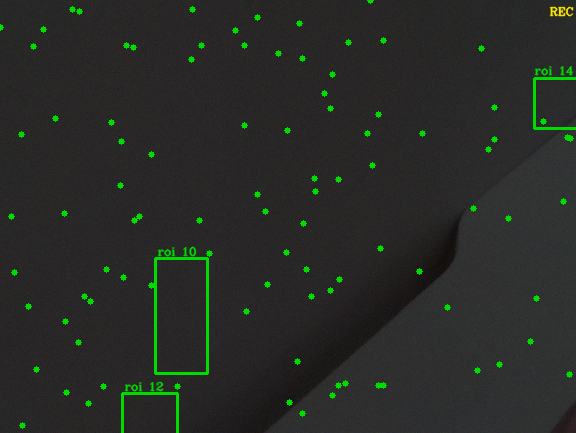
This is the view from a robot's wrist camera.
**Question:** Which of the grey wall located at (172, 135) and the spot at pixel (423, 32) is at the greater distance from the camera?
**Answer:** That would be the spot at pixel (423, 32).

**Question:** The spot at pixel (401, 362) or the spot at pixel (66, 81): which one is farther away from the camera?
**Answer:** That would be the spot at pixel (401, 362).

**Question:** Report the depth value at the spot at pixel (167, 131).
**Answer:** It's about 11 inches away.

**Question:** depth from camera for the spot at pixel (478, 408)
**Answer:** I'd say 15 inches.

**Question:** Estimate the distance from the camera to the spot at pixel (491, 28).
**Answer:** The spot at pixel (491, 28) sits about 16 inches away.

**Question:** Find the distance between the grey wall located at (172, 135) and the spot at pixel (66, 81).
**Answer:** Close to 2 inches.

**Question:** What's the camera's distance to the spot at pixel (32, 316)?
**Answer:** 11 inches, roughly.

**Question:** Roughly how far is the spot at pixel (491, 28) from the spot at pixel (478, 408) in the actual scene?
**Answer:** ~8 inches

